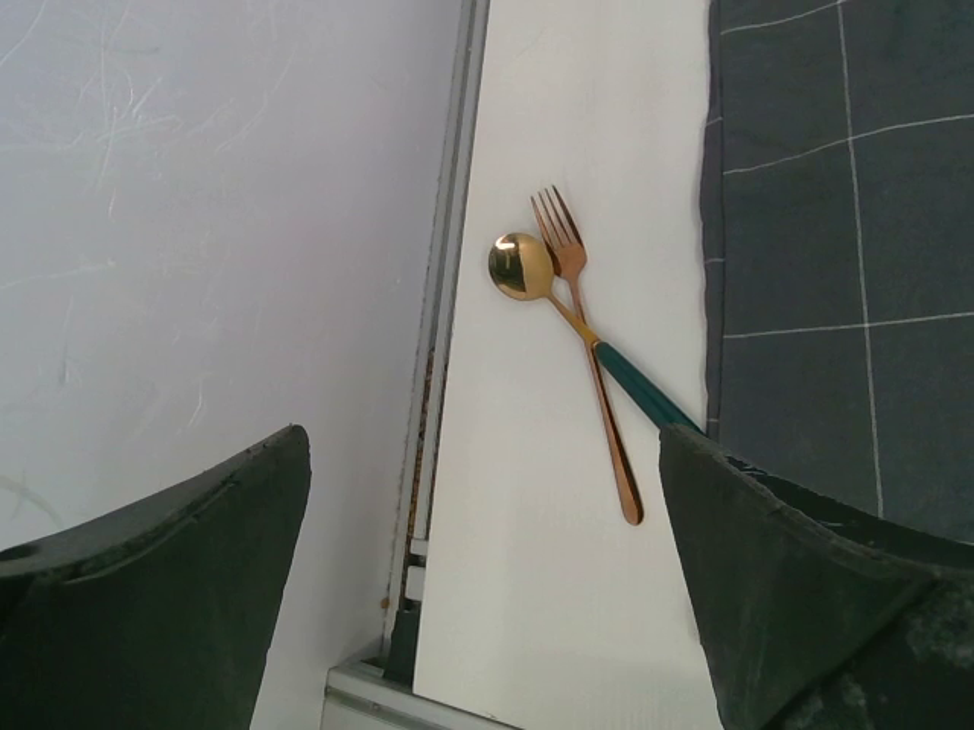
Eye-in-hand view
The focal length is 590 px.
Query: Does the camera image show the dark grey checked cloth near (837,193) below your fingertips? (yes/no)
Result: No.
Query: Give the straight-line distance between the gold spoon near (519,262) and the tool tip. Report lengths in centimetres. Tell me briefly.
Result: It's 24.1cm.
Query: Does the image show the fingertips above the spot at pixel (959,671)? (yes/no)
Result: Yes.
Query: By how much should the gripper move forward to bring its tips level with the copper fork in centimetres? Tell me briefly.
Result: Approximately 23.4cm.
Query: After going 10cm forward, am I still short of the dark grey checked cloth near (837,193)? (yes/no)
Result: Yes.
